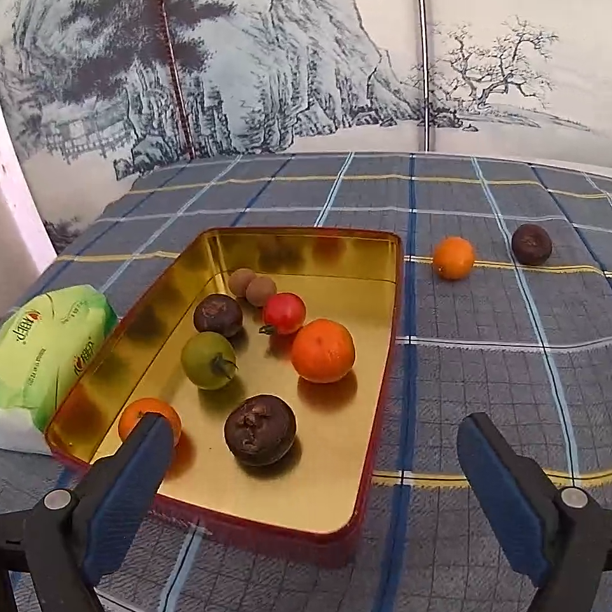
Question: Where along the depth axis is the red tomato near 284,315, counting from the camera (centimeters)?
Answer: 27.4 cm

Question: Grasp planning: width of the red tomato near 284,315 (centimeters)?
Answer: 3.0 cm

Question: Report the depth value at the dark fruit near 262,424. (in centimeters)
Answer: 20.1 cm

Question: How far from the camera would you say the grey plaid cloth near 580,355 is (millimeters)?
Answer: 240 mm

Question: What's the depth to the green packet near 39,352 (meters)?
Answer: 0.216 m

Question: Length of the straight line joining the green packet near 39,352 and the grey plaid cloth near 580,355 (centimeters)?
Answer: 38.2 cm

